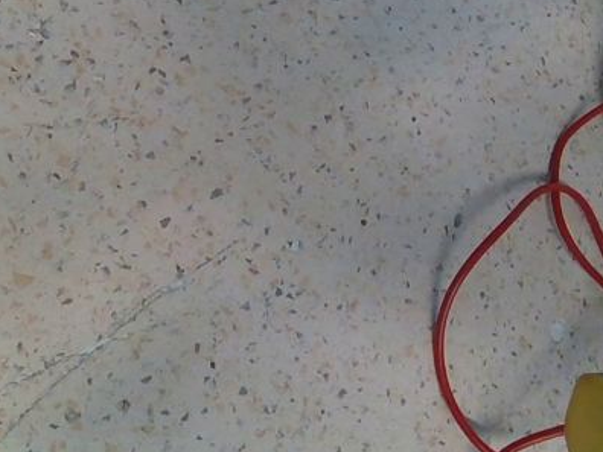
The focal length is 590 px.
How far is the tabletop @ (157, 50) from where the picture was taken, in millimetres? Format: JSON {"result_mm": 180}
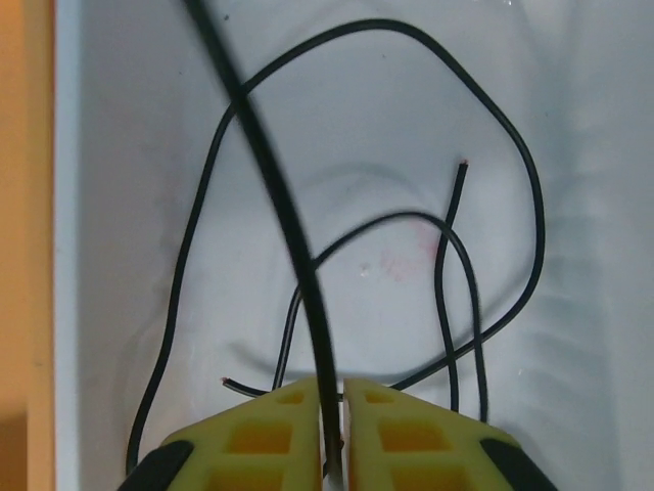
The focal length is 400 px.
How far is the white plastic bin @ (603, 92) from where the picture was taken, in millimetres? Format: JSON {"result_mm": 131}
